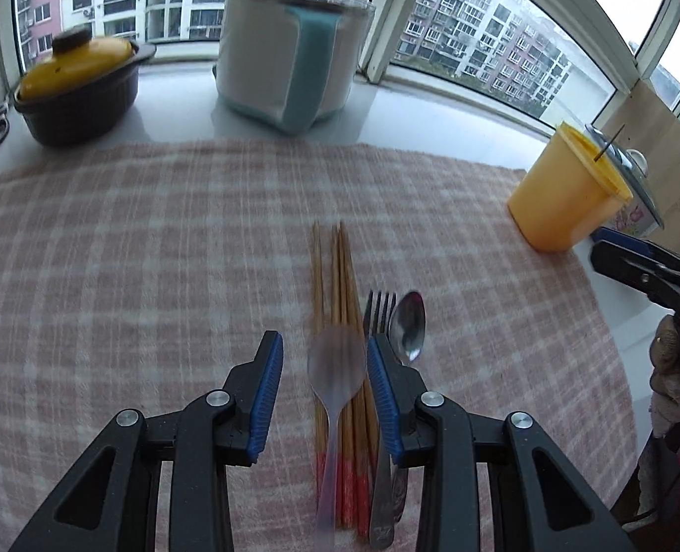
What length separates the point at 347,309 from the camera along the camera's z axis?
214mm

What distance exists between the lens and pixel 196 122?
0.911 ft

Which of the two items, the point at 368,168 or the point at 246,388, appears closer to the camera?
the point at 246,388

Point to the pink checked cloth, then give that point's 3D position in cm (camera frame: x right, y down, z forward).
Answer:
(123, 258), at (-15.7, -1.1, 18.2)

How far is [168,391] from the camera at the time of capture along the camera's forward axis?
153 millimetres

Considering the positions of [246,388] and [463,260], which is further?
[463,260]

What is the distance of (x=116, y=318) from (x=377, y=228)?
220 millimetres

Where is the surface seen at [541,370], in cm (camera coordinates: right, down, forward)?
(20.0, 9.4, 24.4)

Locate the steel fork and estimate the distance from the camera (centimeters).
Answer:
[379,308], 22.2 centimeters

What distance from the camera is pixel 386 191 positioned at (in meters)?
0.297

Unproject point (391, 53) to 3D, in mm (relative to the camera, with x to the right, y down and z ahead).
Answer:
(93, -374, 413)

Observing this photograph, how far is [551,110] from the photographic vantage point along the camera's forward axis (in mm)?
643

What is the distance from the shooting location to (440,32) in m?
0.424

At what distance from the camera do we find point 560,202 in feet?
0.910

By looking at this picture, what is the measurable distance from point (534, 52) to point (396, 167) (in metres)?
0.589

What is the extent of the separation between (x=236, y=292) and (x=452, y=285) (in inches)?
7.11

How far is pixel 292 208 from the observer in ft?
0.817

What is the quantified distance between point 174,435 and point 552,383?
12.52 inches

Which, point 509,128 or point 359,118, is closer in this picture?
point 359,118

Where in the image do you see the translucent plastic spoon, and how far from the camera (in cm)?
(334,397), 17.8 cm
